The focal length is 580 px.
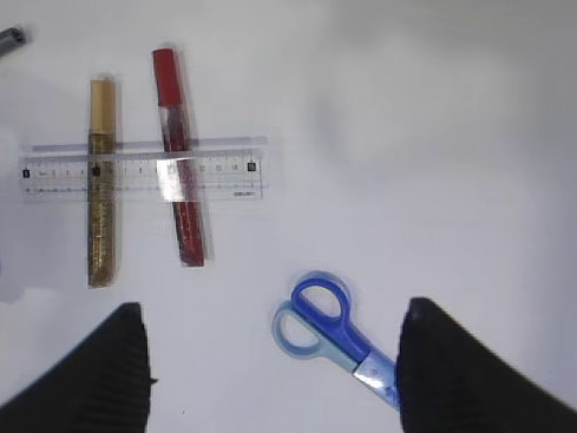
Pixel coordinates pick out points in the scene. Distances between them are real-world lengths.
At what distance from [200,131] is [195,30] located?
59 millimetres

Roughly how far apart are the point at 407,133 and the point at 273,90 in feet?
0.26

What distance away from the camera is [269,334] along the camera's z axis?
1.159ft

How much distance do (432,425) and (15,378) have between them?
0.39 meters

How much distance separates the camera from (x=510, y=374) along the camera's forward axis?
8.9 cm

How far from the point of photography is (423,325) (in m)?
0.10

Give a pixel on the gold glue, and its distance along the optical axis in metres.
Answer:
(102,199), 0.360 metres

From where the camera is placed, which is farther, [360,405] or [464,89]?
[360,405]

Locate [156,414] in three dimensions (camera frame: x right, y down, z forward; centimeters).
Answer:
(-8.7, 13.0, 38.4)

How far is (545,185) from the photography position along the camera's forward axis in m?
0.30

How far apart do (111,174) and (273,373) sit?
15.7cm

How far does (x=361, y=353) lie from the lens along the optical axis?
1.091 feet

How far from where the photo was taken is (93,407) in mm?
87

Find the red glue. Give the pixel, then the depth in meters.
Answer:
(181, 211), 0.346 meters

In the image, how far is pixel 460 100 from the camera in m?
0.30

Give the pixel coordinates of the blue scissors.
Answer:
(334,329)

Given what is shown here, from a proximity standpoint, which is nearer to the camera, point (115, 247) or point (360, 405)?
point (360, 405)

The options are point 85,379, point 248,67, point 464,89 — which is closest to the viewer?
point 85,379

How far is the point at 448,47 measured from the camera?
0.30 metres

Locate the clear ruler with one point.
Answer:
(144, 174)

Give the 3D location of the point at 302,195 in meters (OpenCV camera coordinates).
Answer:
(0.008, -0.012, 0.334)
